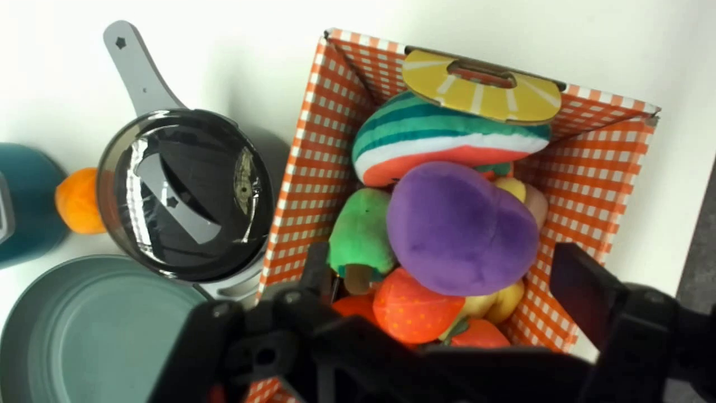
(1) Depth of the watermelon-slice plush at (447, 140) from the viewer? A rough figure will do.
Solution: Roughly 22 centimetres.
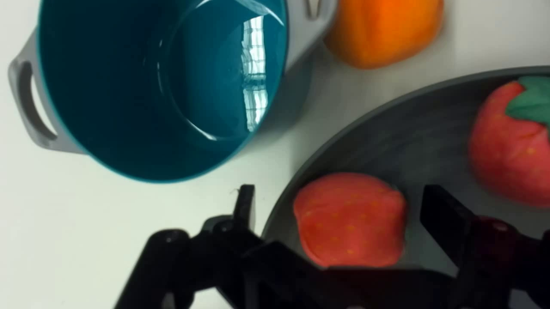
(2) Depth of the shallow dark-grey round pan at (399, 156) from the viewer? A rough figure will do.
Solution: Roughly 17 centimetres.
